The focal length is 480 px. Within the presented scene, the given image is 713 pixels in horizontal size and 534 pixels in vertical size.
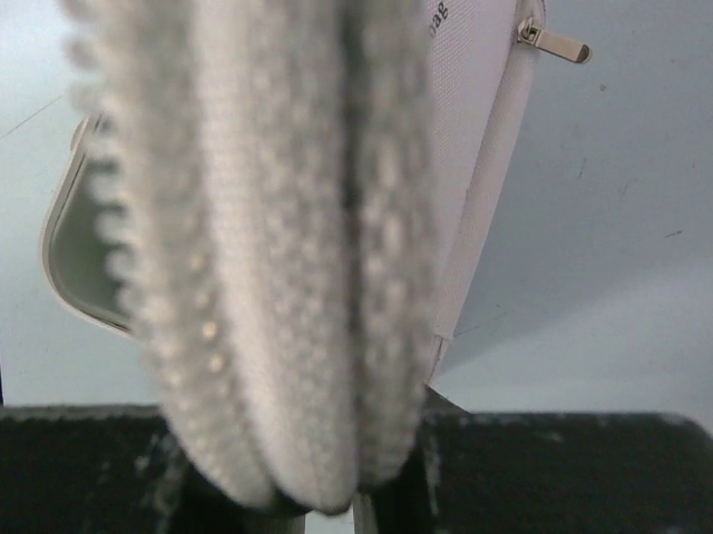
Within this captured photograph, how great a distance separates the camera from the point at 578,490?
32 mm

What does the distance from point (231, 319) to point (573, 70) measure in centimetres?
34.7

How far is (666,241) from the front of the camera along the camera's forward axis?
304mm

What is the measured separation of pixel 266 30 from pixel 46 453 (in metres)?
0.040

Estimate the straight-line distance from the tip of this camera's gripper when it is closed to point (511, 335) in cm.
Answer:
18.9

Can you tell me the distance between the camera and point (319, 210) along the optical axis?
0.158ft

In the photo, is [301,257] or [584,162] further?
[584,162]

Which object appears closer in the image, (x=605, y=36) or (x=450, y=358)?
(x=450, y=358)

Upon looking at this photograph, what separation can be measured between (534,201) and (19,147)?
1.256 ft

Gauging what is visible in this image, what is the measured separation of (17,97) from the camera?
0.364 meters

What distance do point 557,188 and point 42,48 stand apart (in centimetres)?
40.5

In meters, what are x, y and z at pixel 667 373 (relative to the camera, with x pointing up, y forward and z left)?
(-0.063, 0.292, -0.184)

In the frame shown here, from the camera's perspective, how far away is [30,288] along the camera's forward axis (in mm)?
338

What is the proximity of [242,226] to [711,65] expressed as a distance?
38.3 cm

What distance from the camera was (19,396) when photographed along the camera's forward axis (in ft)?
1.070

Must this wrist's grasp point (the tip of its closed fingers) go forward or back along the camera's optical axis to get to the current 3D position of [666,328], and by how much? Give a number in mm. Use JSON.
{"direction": "forward", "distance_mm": 147}

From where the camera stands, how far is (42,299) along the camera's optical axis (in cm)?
33.6

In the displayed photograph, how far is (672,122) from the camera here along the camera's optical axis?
0.316 metres

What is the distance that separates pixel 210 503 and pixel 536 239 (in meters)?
0.308

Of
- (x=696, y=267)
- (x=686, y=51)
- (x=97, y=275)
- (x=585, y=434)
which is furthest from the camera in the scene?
(x=686, y=51)

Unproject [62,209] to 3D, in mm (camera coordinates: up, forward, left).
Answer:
(32, 253, 161)

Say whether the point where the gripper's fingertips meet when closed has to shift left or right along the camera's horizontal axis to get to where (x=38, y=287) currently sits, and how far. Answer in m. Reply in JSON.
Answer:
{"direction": "left", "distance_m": 0.225}

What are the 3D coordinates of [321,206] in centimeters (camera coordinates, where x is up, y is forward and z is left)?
(0.6, 4.8, 0.4)

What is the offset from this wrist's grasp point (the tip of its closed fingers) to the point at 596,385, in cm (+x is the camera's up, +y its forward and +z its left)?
(-5.4, 14.6, -15.3)

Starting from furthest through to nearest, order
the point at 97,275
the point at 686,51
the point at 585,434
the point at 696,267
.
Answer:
1. the point at 686,51
2. the point at 696,267
3. the point at 97,275
4. the point at 585,434

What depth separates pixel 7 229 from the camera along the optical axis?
0.346 meters

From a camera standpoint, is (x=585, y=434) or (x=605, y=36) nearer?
(x=585, y=434)
